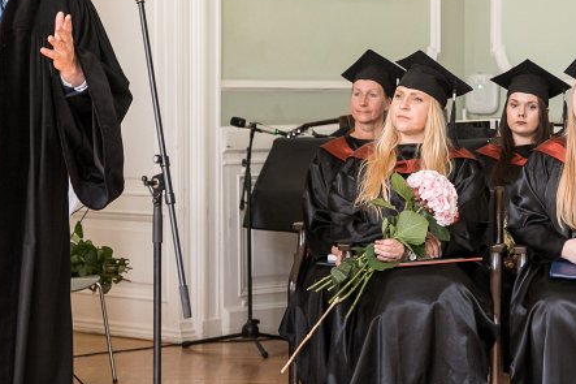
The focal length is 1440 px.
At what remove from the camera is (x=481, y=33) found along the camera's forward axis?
9.40m

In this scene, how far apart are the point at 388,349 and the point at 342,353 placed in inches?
8.9

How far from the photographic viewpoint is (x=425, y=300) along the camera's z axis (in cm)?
541

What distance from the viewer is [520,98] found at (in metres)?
6.45

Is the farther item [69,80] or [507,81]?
[507,81]

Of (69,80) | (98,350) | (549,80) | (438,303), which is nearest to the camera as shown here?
(69,80)

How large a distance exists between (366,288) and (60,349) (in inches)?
58.8

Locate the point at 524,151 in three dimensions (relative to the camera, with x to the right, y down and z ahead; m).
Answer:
(1.06, -0.18, 6.51)

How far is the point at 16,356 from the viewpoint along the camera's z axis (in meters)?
4.40

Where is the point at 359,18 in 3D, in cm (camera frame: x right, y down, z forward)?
(44, -107, 895)

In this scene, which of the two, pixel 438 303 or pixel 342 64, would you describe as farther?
pixel 342 64

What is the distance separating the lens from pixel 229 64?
8.41 m

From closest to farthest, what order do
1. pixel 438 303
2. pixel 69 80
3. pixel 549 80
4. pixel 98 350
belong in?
pixel 69 80
pixel 438 303
pixel 549 80
pixel 98 350

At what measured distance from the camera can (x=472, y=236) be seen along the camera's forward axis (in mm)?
5709

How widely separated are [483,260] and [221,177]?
2818mm

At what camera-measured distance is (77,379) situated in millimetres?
7070

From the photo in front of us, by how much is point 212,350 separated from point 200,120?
1313 millimetres

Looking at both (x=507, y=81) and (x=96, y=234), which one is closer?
(x=507, y=81)

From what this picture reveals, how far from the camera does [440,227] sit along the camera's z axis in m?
5.52

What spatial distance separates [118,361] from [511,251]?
2.67 meters

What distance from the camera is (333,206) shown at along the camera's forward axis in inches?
233

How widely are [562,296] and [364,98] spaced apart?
135 cm

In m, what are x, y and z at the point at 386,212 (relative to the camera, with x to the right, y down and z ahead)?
(0.38, 0.08, 5.66)
